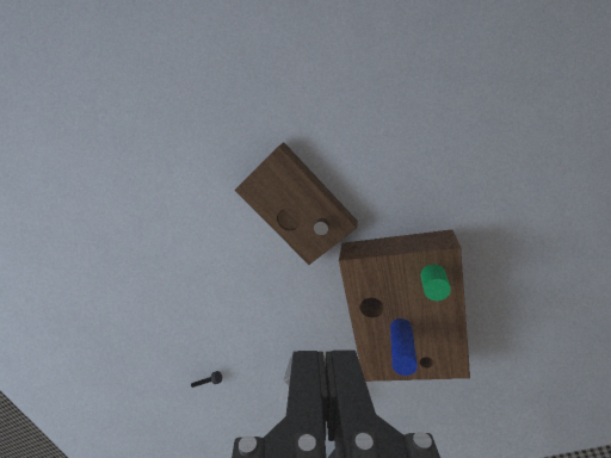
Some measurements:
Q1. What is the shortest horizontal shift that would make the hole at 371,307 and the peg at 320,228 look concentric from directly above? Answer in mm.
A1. Around 70 mm.

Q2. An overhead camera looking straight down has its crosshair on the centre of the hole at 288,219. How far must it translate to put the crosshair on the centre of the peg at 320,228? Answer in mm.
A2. Around 26 mm.

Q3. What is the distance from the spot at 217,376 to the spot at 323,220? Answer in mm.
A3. Around 207 mm.

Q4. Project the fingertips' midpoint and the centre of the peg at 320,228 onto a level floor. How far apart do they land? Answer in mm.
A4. Around 22 mm.

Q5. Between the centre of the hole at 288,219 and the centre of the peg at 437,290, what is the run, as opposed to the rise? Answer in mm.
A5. Around 109 mm.

